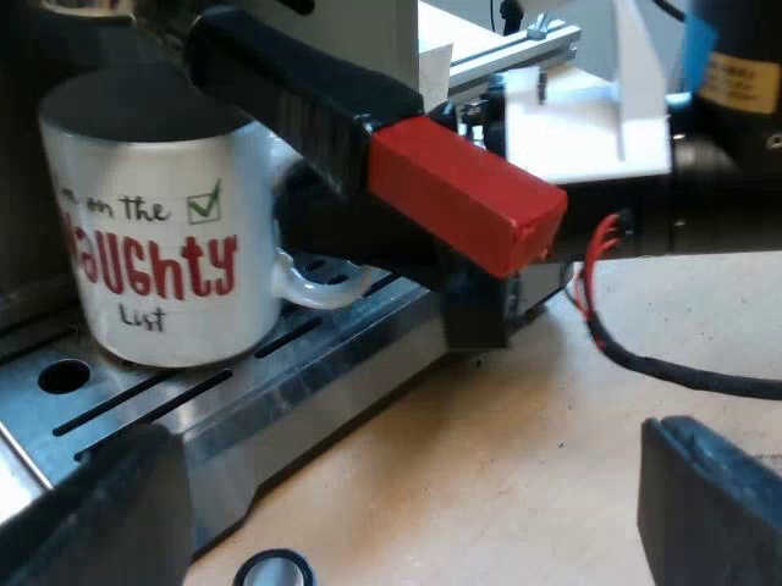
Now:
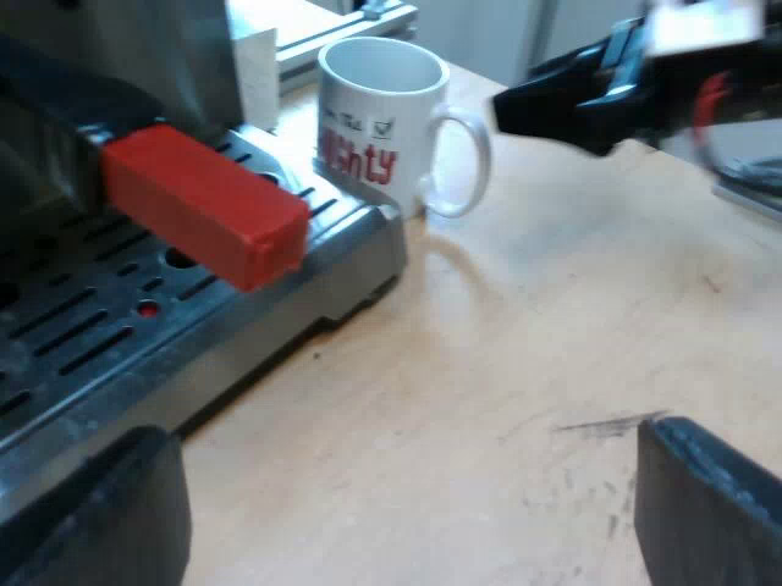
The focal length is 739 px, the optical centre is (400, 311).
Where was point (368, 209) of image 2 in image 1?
hidden
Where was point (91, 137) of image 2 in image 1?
[364, 124]
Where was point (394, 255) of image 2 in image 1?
[561, 269]
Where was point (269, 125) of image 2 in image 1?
hidden
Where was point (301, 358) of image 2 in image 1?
[464, 364]
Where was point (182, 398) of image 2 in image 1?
[362, 389]
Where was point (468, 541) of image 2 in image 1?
[637, 563]
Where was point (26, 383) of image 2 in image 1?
[228, 361]
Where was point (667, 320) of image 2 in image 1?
out of view
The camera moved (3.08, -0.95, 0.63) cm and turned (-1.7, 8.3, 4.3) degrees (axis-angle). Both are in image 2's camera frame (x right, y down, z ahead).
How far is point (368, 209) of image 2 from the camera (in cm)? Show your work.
Same point in image 1: hidden, so can't triangulate
Depth by eye: about 40.6 cm
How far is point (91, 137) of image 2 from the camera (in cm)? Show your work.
Same point in image 1: (364, 124)
Lens distortion: small
Corrected for the turn = (364, 124) rotated by (1.7, -8.3, -4.3) degrees = (239, 104)
Parallax in x = 239 - 91 = 148 px
Pixels from centre = 239 - 400 = -161 px
Depth = (focal length * move right - pixels from centre * move ahead) / parallax = (739 * 3.08 - (-161) * 0.63) / 148 = (2276.12 - (-101.43)) / 148 = 2377.55 / 148 = 16.1 cm
